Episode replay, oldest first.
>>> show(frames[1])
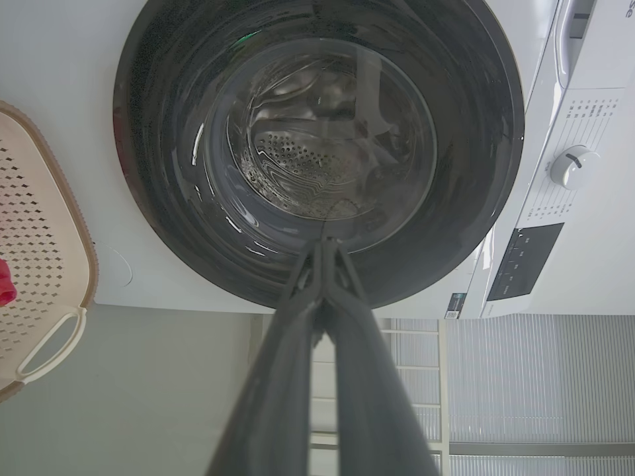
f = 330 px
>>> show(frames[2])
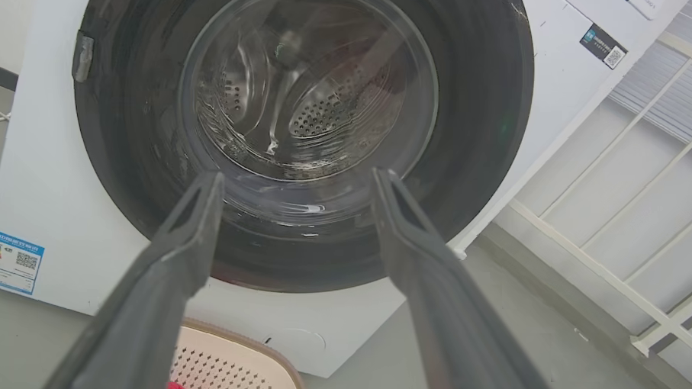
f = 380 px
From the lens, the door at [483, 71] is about 16 inches away.
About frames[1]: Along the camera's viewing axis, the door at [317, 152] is 19 inches out.
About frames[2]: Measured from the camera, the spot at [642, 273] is 74 inches away.
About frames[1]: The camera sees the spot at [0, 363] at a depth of 15 inches.
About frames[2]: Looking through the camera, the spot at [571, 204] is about 76 inches away.
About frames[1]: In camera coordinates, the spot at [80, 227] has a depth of 18 inches.
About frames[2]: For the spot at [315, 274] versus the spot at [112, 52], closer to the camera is the spot at [112, 52].
